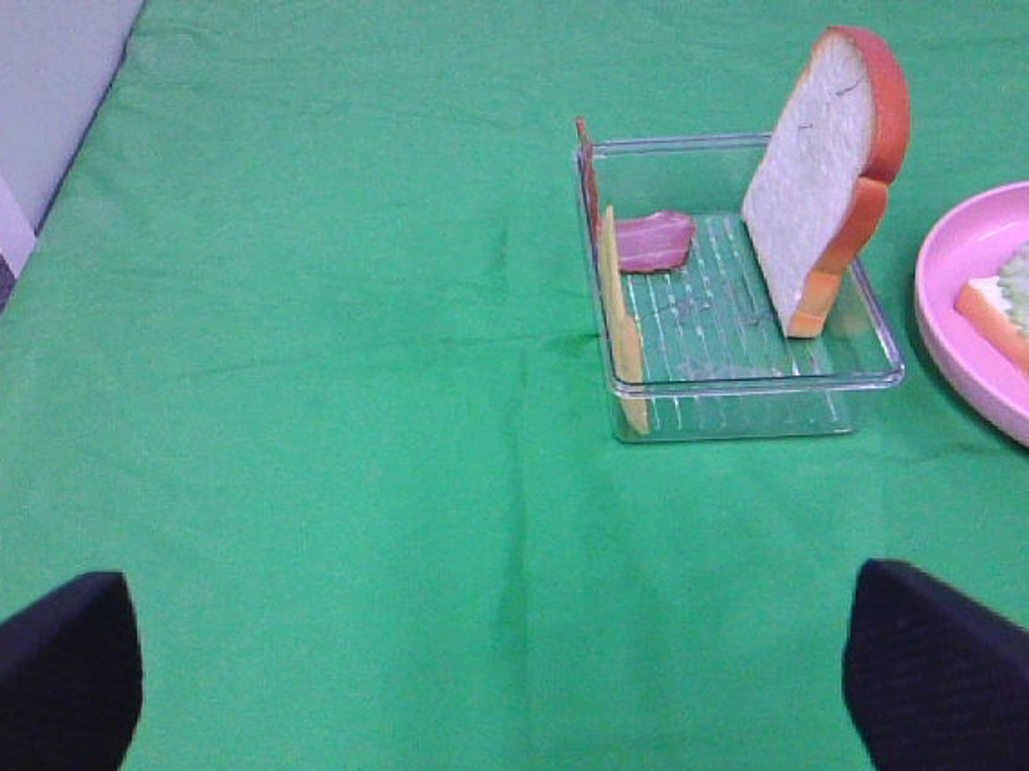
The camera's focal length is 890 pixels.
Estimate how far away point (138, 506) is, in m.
0.424
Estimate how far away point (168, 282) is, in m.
0.522
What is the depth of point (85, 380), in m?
0.476
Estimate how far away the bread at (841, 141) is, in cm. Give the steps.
True span: about 13.5 cm
Opposite edges: (771, 297), (886, 44)
Span in the image = sqrt((886 - 771)^2 + (297 - 44)^2) = 278 px
Distance = focal length * true span / span in the image = 890 * 13.5 / 278 = 43.2 cm
